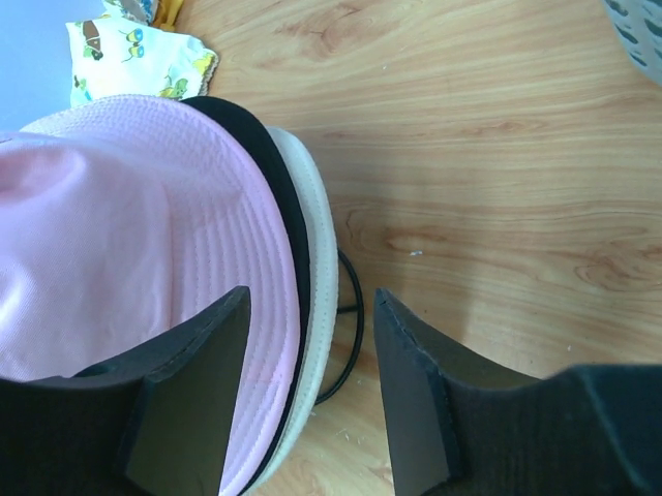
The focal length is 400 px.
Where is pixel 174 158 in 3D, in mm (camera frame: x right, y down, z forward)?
(-81, -46, 210)

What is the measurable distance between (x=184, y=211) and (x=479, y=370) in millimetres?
157

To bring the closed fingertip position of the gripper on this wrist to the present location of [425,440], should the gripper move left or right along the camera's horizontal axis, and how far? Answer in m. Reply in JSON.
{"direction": "right", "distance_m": 0.024}

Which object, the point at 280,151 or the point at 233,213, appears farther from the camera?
the point at 280,151

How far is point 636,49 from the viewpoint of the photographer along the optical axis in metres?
0.182

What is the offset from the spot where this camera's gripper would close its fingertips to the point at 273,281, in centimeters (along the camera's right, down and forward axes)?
(-2.1, -0.1, 5.3)

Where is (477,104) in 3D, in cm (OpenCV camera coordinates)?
(10.1, -9.6, 27.2)

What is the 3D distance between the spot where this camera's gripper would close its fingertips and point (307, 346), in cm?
6.2

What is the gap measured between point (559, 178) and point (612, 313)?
0.079 metres

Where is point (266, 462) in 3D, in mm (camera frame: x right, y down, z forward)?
(-31, 109, 200)

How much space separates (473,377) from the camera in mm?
69

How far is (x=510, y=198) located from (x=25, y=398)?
253 mm

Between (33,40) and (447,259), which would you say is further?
(33,40)

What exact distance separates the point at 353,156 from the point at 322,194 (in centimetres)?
12.8

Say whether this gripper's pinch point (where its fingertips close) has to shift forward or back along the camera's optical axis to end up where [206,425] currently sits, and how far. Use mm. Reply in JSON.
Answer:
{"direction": "back", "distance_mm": 52}

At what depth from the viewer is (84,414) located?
0.160ft

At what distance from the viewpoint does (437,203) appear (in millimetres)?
279

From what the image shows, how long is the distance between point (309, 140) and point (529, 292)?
239mm

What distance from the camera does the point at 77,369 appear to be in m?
0.154

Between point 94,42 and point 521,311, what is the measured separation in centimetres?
66.8

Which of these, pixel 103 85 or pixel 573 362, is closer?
pixel 573 362

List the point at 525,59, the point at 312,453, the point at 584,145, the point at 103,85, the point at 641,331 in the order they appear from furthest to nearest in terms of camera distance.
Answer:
the point at 103,85 > the point at 312,453 > the point at 525,59 > the point at 584,145 > the point at 641,331

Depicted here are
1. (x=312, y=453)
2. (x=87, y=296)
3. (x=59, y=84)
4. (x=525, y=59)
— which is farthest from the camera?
(x=59, y=84)

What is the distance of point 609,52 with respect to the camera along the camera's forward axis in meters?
0.223

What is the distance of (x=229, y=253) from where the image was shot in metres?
0.199

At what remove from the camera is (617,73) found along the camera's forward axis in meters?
0.219

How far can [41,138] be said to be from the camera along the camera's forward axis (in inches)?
6.28
